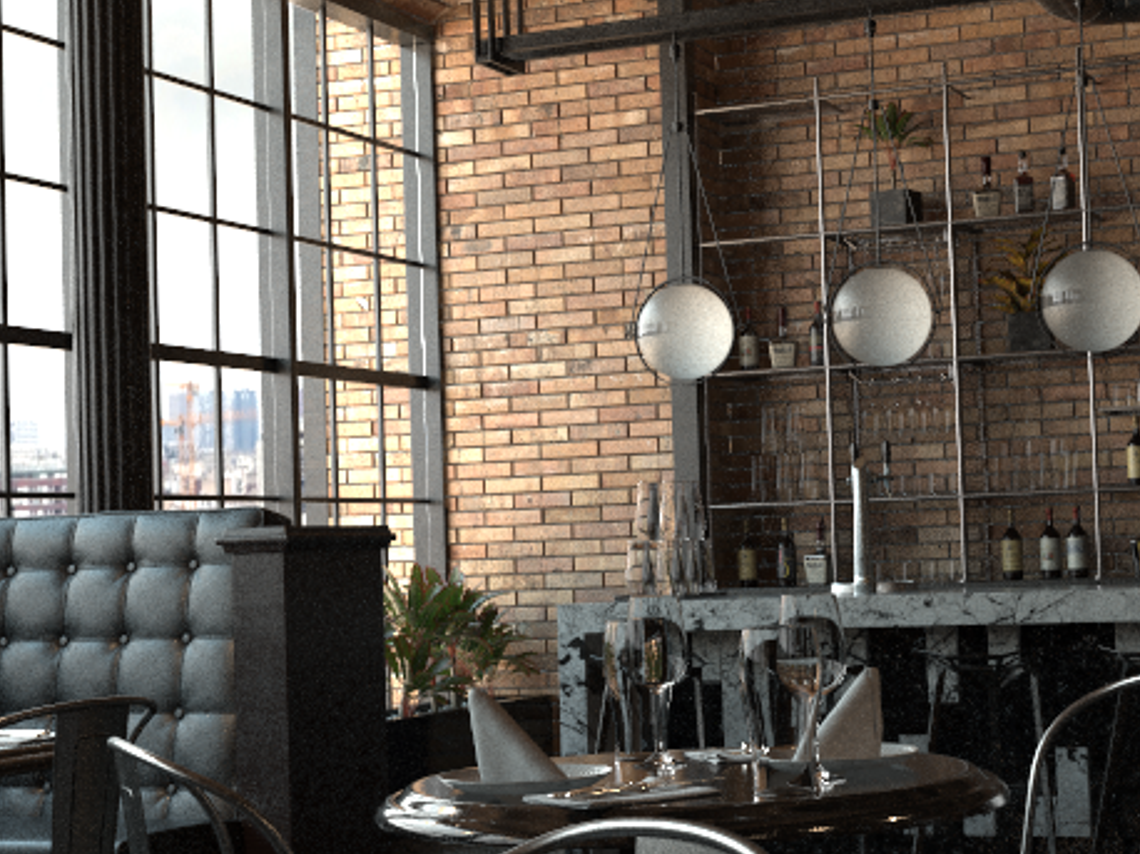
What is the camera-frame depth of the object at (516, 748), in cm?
293.3
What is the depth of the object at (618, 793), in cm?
278.7
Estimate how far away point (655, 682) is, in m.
3.13
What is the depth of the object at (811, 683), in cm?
289.7
